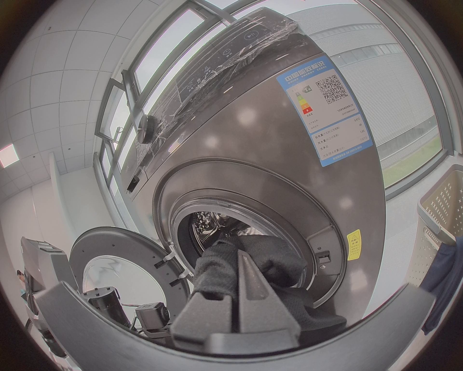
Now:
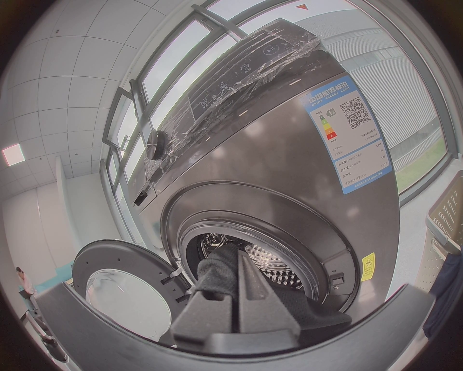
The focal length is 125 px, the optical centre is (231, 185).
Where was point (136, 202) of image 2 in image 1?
[129, 189]
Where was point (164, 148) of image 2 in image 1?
[153, 131]
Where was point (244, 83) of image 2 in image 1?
[225, 66]
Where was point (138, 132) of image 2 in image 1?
[130, 123]
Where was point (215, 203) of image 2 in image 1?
[202, 182]
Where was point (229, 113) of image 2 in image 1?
[212, 93]
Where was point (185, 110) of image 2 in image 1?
[172, 94]
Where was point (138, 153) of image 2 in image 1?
[131, 142]
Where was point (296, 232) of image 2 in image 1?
[279, 207]
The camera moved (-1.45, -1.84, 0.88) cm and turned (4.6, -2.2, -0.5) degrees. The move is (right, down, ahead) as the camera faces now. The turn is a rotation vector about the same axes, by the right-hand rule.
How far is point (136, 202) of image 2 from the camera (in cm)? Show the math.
Same point in image 1: (129, 189)
Lens distortion: too large to triangulate
Depth by eye ≈ 34.1 cm
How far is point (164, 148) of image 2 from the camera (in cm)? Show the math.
Same point in image 1: (153, 131)
Lens distortion: too large to triangulate
Depth by eye ≈ 20.3 cm
